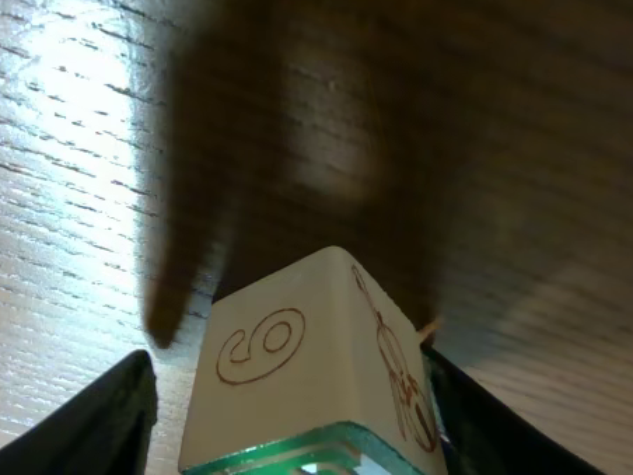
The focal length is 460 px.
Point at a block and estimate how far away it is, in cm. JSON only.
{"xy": [311, 404], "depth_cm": 5.9}
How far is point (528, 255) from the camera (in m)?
0.076
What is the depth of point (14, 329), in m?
0.096
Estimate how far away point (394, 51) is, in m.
0.056
